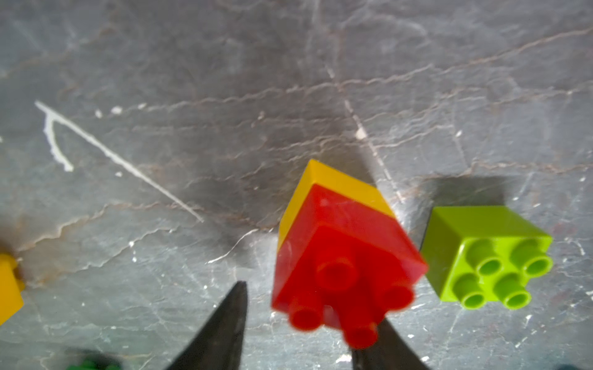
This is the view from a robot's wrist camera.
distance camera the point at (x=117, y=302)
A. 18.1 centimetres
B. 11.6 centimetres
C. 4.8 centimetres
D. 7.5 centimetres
B
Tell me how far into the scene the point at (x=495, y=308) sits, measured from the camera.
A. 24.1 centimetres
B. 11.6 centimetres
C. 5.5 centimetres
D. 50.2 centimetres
B
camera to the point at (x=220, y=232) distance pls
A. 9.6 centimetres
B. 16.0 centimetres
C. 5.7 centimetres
A
